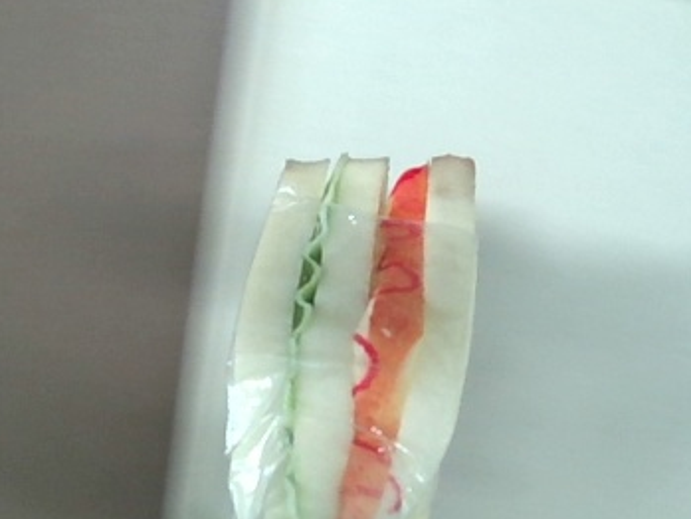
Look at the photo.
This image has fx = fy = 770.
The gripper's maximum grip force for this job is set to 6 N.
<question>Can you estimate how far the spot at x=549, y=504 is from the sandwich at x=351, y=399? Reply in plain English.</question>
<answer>They're about 201 mm apart.</answer>
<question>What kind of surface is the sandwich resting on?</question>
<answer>A smooth, pale whitish surface</answer>
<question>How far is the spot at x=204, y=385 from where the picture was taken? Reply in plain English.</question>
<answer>About 301 mm.</answer>
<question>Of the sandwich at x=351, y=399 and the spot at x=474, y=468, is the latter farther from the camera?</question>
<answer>yes</answer>
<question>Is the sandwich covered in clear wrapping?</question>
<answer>Yes, the sandwich has clear wrapping over it.</answer>
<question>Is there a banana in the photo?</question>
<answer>No, there is no banana in the photo.</answer>
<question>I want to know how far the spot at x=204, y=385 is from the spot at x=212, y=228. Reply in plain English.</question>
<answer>Best guess: 62 mm.</answer>
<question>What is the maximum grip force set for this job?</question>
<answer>The maximum grip force is set to 6 N.</answer>
